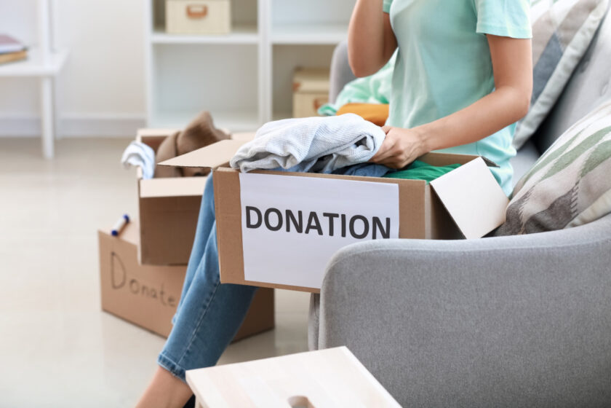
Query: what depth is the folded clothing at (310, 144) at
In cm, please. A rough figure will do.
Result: 202
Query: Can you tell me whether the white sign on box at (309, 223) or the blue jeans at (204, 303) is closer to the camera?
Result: white sign on box
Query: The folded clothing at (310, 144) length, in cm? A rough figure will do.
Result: 28
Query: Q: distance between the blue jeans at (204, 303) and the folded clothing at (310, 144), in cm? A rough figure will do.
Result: 53
